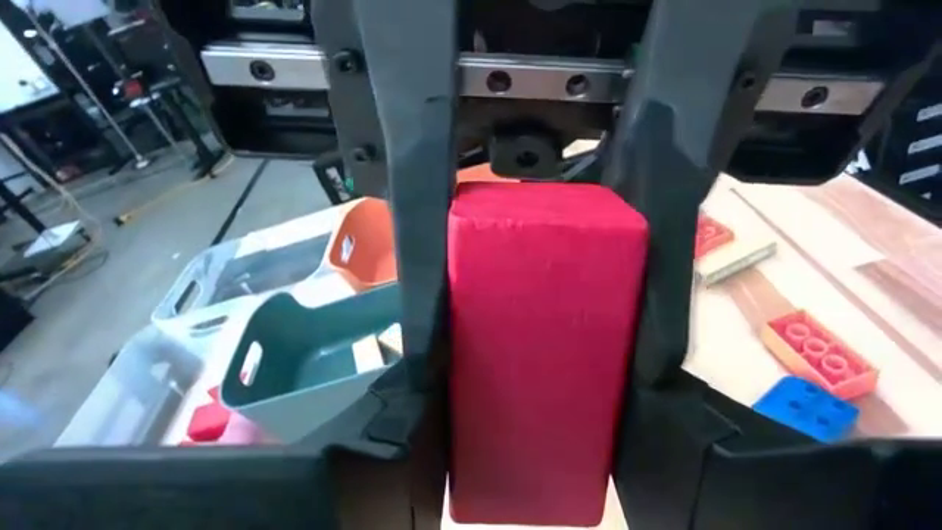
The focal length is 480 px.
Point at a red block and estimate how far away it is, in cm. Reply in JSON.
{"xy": [545, 346], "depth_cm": 7.7}
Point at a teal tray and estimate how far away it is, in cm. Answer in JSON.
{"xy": [302, 367], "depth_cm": 47.4}
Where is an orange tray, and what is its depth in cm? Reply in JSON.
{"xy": [361, 242], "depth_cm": 56.3}
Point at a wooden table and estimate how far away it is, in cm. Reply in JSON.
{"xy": [869, 265], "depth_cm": 38.4}
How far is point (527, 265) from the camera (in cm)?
7.2
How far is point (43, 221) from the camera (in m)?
3.95
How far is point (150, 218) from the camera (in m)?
3.74
